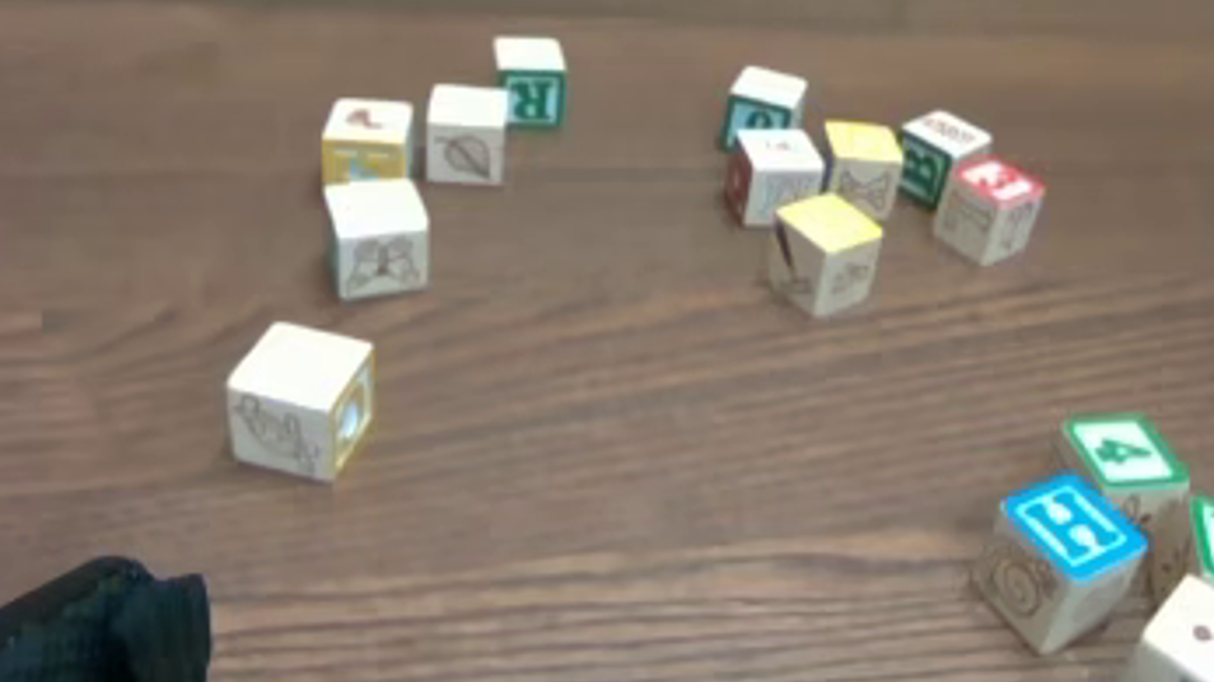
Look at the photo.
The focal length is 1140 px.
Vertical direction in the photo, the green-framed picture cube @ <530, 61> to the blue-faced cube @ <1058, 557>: down.
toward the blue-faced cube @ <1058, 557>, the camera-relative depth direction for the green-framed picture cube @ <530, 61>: closer
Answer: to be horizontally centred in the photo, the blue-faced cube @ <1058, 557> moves left.
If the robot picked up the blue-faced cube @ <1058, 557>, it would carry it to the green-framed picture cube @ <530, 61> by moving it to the left in the frame.
